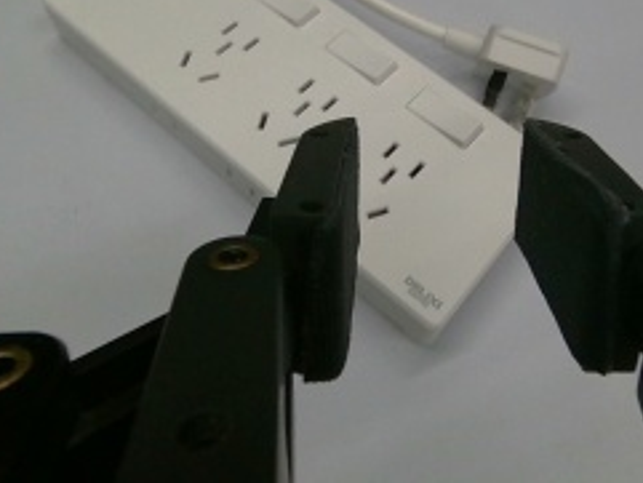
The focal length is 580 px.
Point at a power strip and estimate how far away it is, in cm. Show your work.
Location: (233, 49)
Edge pixels: (229, 180), (362, 22)
Apparent span = √((362 - 229)² + (180 - 22)²) = 207 px
True span ≈ 8.9 cm
Depth = focal length × true span / apparent span = 580 × 8.9 / 207 = 24.9 cm
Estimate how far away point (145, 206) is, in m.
0.227
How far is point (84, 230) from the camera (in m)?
0.220
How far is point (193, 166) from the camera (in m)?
0.238
